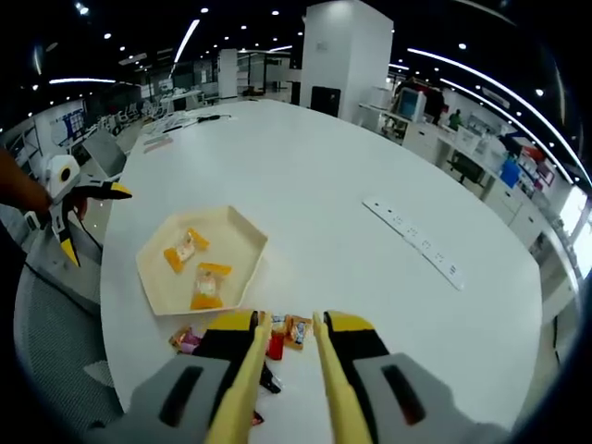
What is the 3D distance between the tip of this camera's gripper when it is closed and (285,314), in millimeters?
123

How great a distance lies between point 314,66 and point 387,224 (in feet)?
10.468

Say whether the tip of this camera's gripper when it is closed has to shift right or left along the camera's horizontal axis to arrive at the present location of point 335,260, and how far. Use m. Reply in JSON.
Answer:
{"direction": "right", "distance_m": 0.059}

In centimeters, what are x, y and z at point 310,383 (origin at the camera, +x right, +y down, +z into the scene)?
(2.1, 18.2, 17.1)

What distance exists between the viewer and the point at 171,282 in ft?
0.805

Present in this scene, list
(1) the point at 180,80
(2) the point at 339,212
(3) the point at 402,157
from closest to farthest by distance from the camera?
(2) the point at 339,212, (3) the point at 402,157, (1) the point at 180,80

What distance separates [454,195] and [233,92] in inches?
251.69

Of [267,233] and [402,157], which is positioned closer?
[267,233]

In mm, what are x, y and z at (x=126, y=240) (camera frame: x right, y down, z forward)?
(-345, 28, 296)

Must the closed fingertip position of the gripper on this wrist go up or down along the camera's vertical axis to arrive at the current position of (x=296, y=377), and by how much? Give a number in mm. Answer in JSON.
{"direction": "down", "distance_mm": 121}

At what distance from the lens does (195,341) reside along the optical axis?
0.177 meters

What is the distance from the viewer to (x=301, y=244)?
0.326 metres

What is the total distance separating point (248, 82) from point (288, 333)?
269.71 inches

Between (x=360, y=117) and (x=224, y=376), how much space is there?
10.744 ft

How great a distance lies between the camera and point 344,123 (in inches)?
38.77

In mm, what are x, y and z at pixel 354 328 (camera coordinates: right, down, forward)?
(31, 50, 83)

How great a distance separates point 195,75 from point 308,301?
682.4 centimetres

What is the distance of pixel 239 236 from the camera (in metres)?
0.319

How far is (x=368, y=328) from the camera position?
0.081 m

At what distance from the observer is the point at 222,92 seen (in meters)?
4.651

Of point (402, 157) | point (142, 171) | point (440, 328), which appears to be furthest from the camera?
point (402, 157)

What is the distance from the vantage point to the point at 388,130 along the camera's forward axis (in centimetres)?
281.4

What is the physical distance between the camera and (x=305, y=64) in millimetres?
2379

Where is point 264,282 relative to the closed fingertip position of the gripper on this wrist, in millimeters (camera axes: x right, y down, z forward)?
(-51, 25, 142)

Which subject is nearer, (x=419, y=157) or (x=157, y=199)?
(x=157, y=199)

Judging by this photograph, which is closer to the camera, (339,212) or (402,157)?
(339,212)

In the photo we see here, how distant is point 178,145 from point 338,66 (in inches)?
103.71
